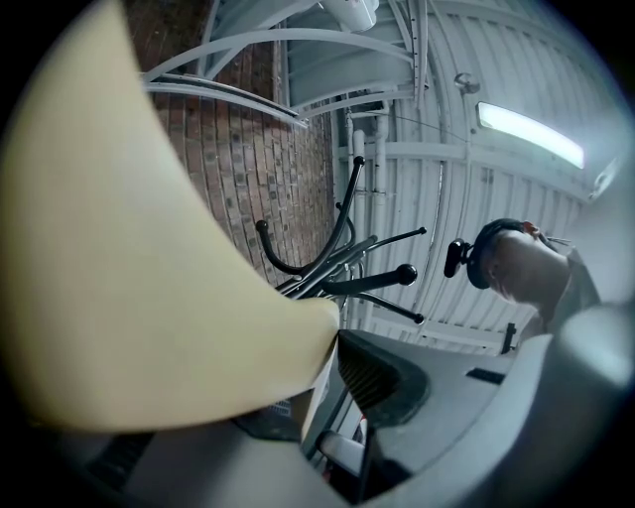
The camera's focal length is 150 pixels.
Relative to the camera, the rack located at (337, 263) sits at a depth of twenty-six centimetres.
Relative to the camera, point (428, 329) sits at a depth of one hundred fifty-three centimetres.
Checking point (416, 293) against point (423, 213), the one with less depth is point (423, 213).
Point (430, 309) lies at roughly one hundred fifty-nine centimetres from the camera.
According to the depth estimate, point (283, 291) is seventeen centimetres from the camera.
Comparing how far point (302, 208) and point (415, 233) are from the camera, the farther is point (302, 208).
